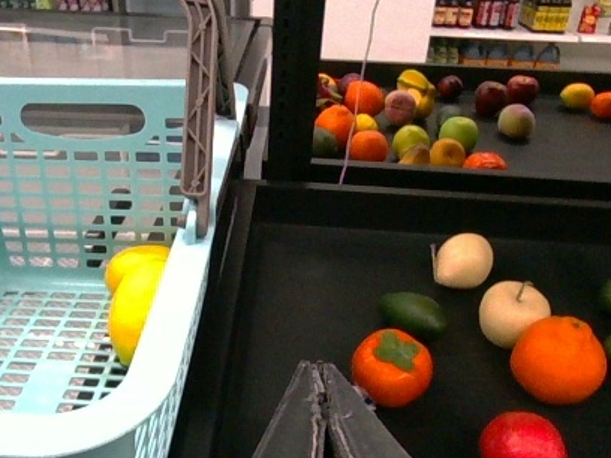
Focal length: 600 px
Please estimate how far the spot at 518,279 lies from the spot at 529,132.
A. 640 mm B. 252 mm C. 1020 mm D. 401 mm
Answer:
A. 640 mm
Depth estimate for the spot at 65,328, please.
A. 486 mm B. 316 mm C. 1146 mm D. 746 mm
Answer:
A. 486 mm
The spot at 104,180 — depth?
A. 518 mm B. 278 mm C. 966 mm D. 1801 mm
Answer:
A. 518 mm
